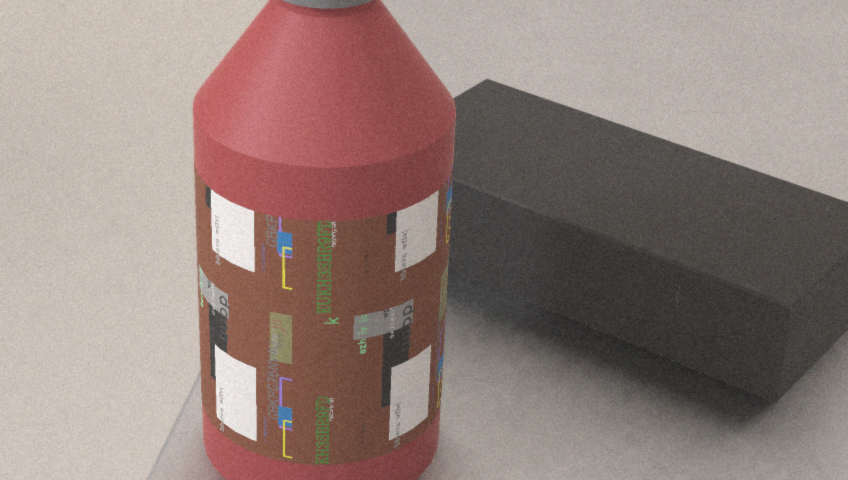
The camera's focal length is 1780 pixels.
The nearer to the camera, of point 99,94 and point 446,331, is point 446,331.
Seen from the camera, the box located at 647,239 lies at a depth of 21.8 inches.
The estimated depth of point 508,292 from the camera is 23.1 inches.
In this image, the depth of point 571,323 is roughly 22.6 inches.
Between the box located at 647,239 and point 322,131, the distance is 6.0 inches.
How much farther point 185,224 is than point 293,28 from the camera: 63.7 inches.
The camera sees point 322,131 at a depth of 17.2 inches.
